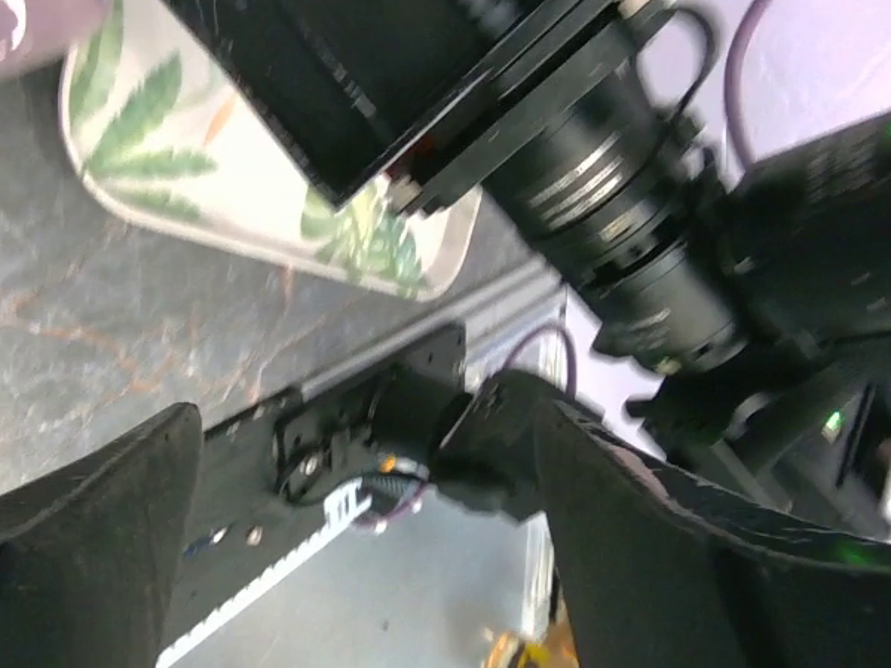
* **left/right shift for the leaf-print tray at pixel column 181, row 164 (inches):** 3.4 left
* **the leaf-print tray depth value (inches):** 11.7
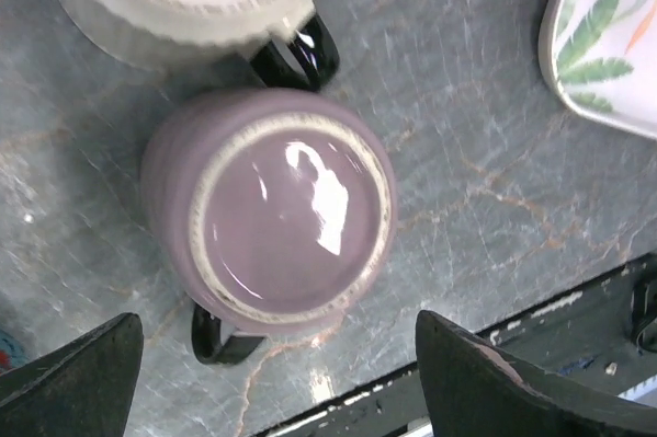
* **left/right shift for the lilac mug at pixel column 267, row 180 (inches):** 0.1 left
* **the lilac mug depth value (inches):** 5.9
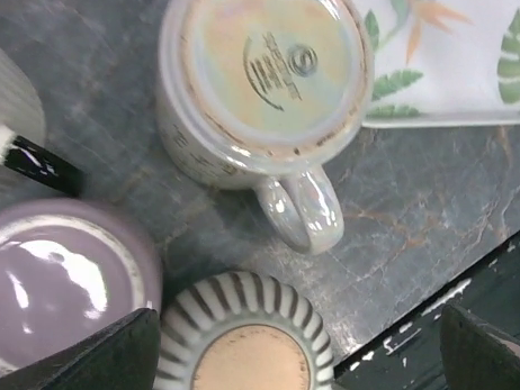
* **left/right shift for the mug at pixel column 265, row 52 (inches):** 0.5 left
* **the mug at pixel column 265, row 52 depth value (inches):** 7.4
